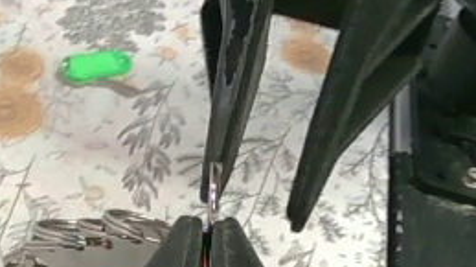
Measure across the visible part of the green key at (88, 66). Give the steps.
True size ~ 4.7 cm
Edge pixels: (61, 72), (131, 59)
Apparent size = sqrt((131 - 61)**2 + (72 - 59)**2) = 71 px
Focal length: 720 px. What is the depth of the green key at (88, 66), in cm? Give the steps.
Depth = focal length * true size / apparent size = 720 * 4.7 / 71 = 47.7 cm
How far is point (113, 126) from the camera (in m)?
0.427
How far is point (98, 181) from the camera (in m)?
0.395
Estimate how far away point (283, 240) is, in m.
0.397
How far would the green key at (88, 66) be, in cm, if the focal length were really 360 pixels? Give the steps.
Depth = focal length * true size / apparent size = 360 * 4.7 / 71 = 23.8 cm
